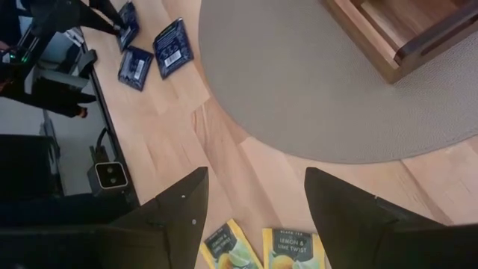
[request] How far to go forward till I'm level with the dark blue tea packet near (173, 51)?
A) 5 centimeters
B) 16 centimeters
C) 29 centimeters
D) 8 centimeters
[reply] C) 29 centimeters
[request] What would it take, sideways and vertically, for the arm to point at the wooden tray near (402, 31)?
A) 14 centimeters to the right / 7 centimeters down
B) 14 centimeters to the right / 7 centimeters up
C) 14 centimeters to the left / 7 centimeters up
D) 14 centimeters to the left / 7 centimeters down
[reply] B) 14 centimeters to the right / 7 centimeters up
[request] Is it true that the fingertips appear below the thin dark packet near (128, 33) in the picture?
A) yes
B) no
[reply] A) yes
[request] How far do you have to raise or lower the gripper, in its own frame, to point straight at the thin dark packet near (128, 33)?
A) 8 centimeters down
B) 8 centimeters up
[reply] B) 8 centimeters up
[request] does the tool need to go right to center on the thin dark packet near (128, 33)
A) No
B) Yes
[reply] A) No
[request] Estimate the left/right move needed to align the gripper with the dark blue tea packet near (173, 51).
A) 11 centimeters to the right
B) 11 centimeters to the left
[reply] B) 11 centimeters to the left
